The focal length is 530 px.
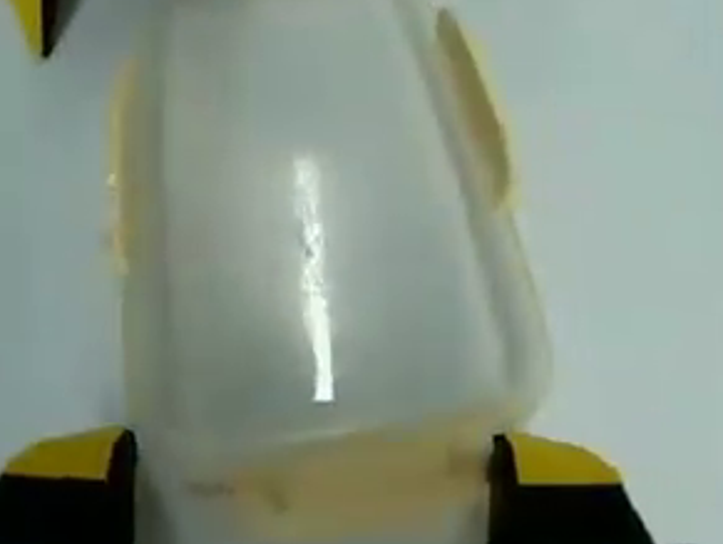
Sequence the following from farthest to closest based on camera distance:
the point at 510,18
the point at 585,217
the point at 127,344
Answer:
1. the point at 510,18
2. the point at 585,217
3. the point at 127,344

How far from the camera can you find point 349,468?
0.391 ft

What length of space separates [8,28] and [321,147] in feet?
0.50

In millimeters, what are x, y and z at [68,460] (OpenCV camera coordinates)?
(-56, 40, 87)

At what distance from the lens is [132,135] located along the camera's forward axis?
0.15m

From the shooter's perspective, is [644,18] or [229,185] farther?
[644,18]

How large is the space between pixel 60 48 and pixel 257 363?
0.15 metres

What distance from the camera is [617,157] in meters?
0.17

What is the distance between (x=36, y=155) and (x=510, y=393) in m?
0.17

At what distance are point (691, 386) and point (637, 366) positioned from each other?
24 millimetres

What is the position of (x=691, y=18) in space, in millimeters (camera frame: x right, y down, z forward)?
(167, -114, 198)

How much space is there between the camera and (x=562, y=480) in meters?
0.09

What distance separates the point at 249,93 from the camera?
0.517 ft

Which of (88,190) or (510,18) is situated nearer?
(88,190)

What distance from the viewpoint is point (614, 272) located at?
6.01 inches

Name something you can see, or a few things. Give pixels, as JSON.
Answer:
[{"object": "clear plastic container", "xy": [309, 232]}]

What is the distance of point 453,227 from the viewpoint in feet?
0.49

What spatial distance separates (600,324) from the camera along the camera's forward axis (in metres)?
0.15
